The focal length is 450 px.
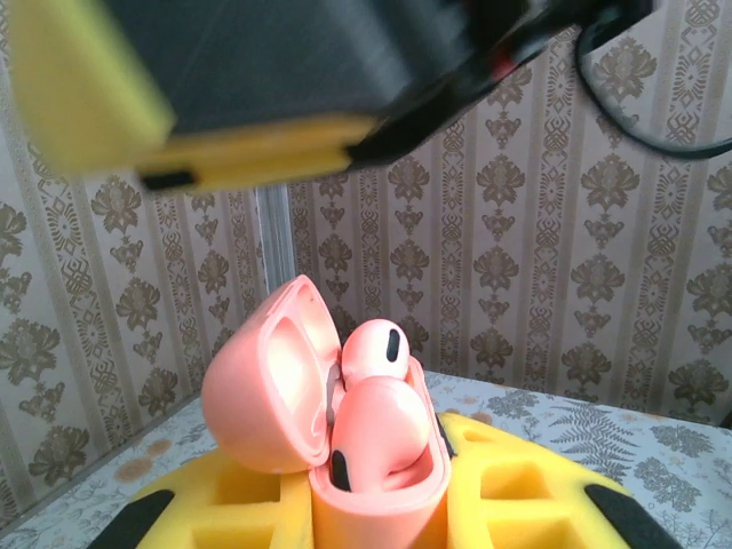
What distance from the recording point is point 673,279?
0.578 meters

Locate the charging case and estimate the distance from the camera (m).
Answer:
(372, 508), 0.057 m

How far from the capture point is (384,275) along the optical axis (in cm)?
76.6

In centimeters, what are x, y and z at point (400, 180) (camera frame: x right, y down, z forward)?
(4.9, -15.0, 70.2)

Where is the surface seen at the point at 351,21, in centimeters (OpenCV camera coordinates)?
(-0.3, -3.5, 6.2)

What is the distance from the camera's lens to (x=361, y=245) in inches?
30.25

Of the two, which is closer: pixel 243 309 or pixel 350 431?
pixel 350 431

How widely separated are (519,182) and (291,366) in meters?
0.616

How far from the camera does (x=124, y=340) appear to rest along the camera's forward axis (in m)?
0.582

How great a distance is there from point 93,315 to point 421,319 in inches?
18.96

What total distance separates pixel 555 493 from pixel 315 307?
6.0 cm

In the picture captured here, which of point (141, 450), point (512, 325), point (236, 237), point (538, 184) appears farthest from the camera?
point (236, 237)

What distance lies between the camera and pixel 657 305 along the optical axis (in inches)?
23.46

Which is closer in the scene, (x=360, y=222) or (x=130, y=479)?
(x=130, y=479)

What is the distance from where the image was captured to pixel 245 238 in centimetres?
77.6

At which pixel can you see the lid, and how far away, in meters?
(268, 389), 0.055 meters

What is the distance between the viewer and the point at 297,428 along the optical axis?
0.058 metres

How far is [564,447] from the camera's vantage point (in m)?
0.527

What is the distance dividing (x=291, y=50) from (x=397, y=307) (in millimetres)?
722
